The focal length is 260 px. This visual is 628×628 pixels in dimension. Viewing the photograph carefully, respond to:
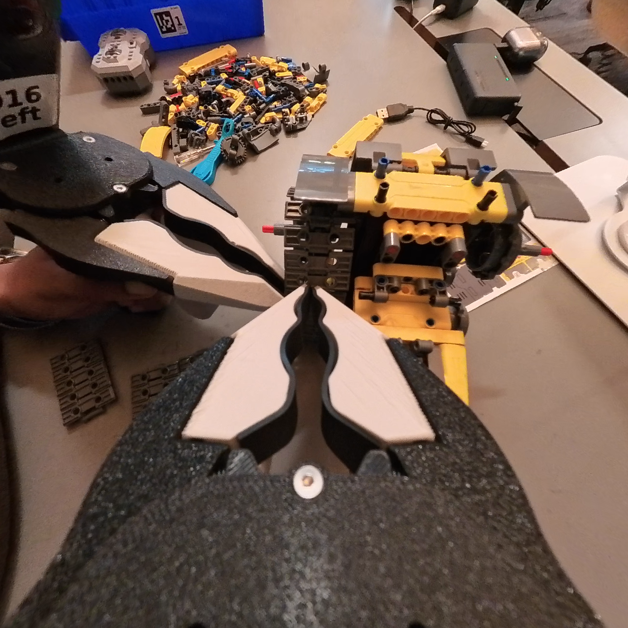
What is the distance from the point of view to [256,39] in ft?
1.38

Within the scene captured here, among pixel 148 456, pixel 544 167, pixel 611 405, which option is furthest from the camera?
pixel 544 167

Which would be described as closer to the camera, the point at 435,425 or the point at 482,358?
the point at 435,425

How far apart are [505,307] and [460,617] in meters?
0.25

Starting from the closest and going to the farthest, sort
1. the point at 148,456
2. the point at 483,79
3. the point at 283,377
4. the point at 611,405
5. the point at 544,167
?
the point at 148,456, the point at 283,377, the point at 611,405, the point at 544,167, the point at 483,79

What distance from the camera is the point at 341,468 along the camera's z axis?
0.618 ft

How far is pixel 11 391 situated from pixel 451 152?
13.98 inches

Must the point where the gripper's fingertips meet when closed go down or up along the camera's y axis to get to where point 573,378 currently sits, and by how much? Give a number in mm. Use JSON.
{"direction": "down", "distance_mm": 66}

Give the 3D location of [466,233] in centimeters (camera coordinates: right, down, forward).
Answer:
(8.1, -4.3, 14.0)

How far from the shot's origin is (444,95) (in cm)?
35.7

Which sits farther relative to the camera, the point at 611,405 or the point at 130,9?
the point at 130,9

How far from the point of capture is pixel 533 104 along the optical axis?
1.140ft

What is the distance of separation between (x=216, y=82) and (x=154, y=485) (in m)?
0.49

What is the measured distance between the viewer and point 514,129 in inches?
13.17

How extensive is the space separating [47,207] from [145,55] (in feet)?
1.36

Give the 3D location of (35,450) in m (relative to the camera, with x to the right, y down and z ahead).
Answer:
(-0.206, 0.101, 0.195)

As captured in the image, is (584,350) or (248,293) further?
(584,350)

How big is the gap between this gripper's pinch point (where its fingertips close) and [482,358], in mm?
163

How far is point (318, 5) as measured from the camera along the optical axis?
46.1 centimetres

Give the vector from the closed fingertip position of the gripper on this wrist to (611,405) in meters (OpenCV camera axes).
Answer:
(0.228, 0.084, 0.050)

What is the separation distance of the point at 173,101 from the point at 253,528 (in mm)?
478

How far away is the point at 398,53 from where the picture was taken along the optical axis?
1.311 ft

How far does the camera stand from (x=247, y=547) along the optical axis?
0.143 feet

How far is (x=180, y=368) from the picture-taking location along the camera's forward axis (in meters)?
0.21

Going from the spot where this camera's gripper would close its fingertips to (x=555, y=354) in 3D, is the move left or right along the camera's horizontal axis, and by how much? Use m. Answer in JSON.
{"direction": "right", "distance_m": 0.201}

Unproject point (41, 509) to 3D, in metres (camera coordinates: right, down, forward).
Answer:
(-0.187, 0.134, 0.181)

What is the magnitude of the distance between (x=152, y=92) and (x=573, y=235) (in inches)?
21.48
